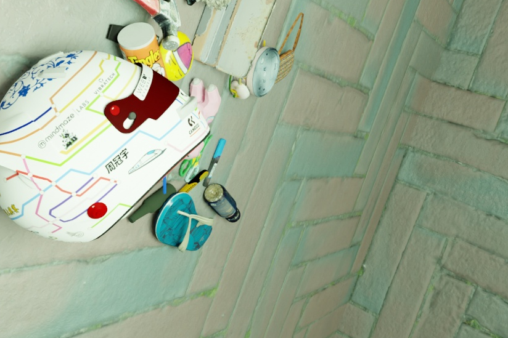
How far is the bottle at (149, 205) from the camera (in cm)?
116.9
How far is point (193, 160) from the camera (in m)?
1.270
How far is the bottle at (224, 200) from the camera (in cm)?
139.7
